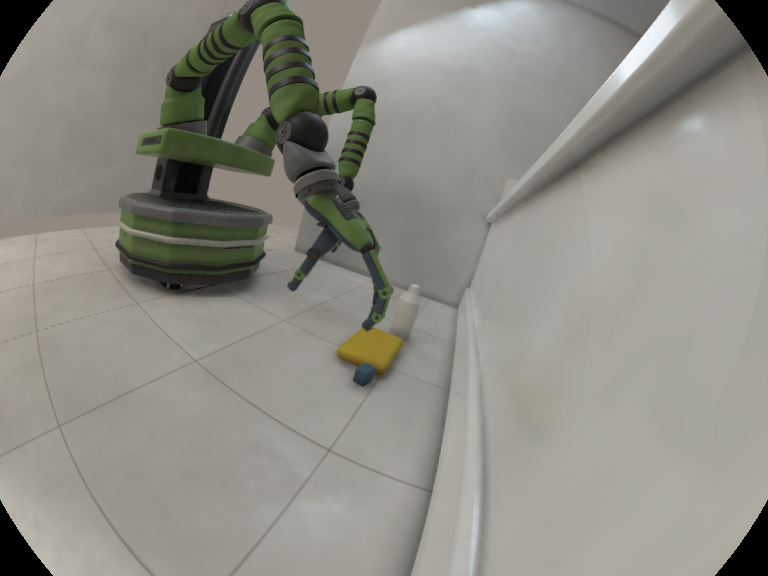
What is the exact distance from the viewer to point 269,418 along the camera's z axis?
0.376 metres

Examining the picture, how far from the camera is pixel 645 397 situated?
7.5 cm

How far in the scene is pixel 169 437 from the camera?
24.9 centimetres

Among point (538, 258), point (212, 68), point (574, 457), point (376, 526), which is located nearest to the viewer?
point (574, 457)

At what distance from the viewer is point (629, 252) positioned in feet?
0.403

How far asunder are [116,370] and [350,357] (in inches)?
20.58

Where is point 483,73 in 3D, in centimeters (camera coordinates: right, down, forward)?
(58.3, -125.6, 111.2)

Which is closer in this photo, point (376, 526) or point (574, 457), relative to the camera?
point (574, 457)

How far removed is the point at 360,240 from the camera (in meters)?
0.329

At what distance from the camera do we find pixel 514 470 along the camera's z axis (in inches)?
6.66

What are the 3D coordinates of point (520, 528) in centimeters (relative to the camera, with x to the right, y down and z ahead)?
(9.4, 16.6, 11.0)

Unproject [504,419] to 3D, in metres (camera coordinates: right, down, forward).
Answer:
(0.134, 0.147, 0.249)

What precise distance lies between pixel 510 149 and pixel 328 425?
4.812 feet

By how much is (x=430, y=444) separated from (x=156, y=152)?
1.007 metres

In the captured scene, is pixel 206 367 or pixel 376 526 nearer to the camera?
pixel 376 526

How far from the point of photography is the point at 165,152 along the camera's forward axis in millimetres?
493

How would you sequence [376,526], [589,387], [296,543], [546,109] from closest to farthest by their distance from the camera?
[589,387] < [296,543] < [376,526] < [546,109]

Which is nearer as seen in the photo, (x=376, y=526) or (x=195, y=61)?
(x=376, y=526)

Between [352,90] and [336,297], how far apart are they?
0.815 meters

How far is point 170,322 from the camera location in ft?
1.637

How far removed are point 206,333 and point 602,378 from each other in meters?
0.694

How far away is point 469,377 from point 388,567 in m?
0.346

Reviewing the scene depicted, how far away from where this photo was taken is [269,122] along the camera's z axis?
0.860 metres
